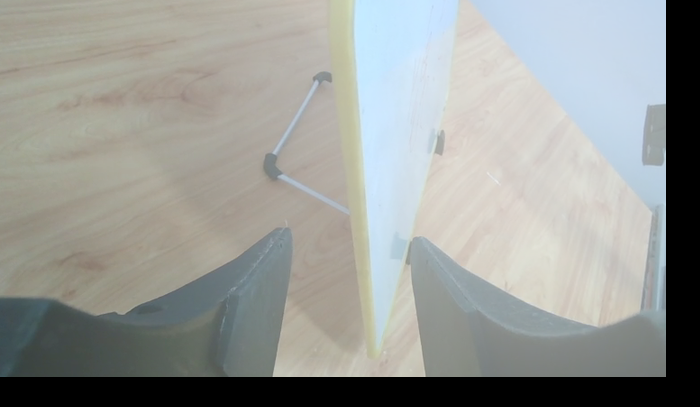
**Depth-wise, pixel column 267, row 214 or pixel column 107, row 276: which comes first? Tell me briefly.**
Pixel column 107, row 276 is nearer.

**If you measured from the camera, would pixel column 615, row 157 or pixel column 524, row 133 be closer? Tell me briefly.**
I'd say pixel column 524, row 133.

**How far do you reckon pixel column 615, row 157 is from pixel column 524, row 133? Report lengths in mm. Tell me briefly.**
Approximately 363 millimetres.

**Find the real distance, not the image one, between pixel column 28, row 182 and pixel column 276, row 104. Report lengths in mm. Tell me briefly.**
~207 millimetres

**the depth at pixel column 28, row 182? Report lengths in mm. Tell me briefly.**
Close to 250 millimetres.

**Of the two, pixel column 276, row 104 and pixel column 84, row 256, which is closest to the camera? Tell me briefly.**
Pretty sure it's pixel column 84, row 256.

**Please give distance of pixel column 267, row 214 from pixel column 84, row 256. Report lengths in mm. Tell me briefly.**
roughly 128 millimetres

